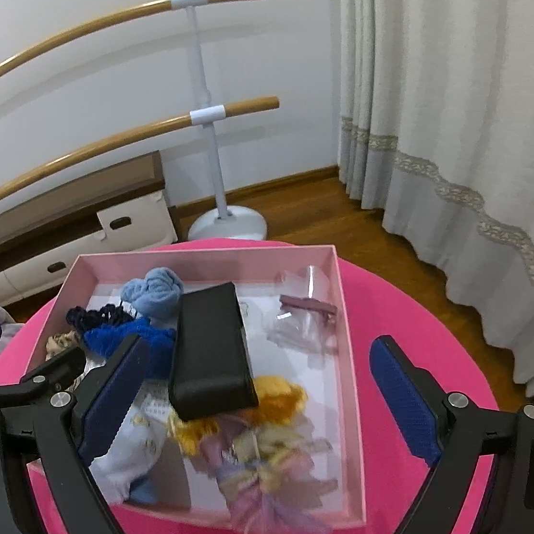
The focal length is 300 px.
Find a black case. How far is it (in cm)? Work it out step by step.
Location: (210, 346)
Edge pixels: (173, 358), (246, 344)
Apparent span = √((246 - 173)² + (358 - 344)²) = 74 px
Actual span ≈ 5.0 cm
Depth = focal length · actual span / apparent span = 300 · 5.0 / 74 = 20.3 cm
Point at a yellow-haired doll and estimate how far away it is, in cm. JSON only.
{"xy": [261, 428], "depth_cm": 16.5}
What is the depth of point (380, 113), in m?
1.087
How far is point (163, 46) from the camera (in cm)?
104.3
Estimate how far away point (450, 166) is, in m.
0.855
